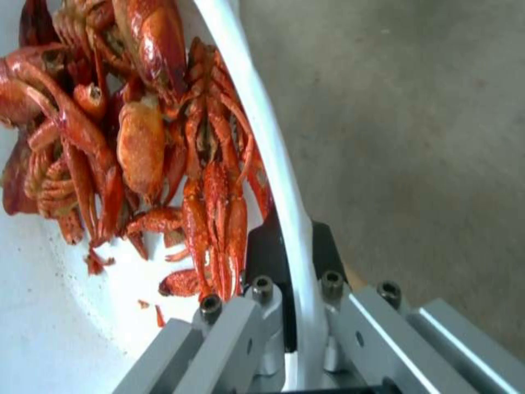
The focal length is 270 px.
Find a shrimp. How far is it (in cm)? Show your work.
Pixel: (136, 137)
Opposite edges: (117, 147), (164, 151)
Size in pixels = √((164 - 117)² + (151 - 147)²) = 47 px
True size ≈ 2.2 cm
Depth = focal length · true size / size in pixels = 270 · 2.2 / 47 = 12.6 cm
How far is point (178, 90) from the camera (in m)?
0.129
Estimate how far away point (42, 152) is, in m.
0.148
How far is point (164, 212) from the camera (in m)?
0.155
